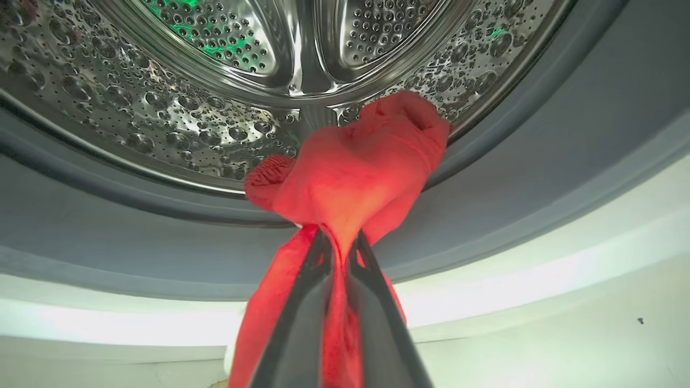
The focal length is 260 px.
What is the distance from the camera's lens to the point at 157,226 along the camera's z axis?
0.574ft

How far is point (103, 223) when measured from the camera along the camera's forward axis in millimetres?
156

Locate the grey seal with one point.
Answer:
(538, 161)

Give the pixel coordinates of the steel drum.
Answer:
(216, 80)

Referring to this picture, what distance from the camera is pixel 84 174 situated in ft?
0.54

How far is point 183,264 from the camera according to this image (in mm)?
171

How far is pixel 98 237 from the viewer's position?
0.15 m

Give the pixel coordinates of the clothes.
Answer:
[355, 167]

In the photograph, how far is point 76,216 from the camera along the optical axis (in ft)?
0.48

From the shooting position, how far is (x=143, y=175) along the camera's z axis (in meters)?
0.19
